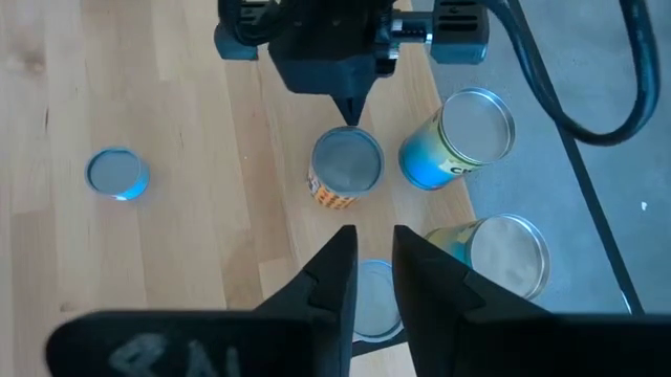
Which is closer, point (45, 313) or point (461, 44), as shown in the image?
point (461, 44)

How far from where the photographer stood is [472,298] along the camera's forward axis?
6.2 centimetres

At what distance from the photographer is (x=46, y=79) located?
46.3 cm

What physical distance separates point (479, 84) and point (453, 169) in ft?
5.124

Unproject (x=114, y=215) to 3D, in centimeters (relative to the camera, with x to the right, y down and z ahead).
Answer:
(-28.6, 3.7, 43.9)

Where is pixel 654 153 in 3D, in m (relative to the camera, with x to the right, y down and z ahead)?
(1.673, -0.173, 1.742)

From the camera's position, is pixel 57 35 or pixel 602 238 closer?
pixel 57 35

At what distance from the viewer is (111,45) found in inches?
19.35

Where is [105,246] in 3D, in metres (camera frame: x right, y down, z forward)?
(-0.292, 0.077, 0.428)

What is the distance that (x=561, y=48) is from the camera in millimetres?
1810

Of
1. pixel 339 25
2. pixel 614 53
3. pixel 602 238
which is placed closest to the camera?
pixel 339 25

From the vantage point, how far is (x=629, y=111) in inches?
70.04

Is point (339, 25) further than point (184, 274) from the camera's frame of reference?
No

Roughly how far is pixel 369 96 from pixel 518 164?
146.7cm

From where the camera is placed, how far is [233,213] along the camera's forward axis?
46.8 cm

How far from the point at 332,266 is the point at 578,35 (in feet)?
7.859

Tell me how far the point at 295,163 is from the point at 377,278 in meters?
0.140

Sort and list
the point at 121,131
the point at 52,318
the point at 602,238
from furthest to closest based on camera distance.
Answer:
the point at 602,238
the point at 121,131
the point at 52,318

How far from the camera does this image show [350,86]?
0.185 m

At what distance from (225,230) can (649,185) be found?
2.134 metres

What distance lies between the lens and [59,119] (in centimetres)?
45.4

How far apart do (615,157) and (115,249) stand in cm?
214.4

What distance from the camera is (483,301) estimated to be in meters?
0.061
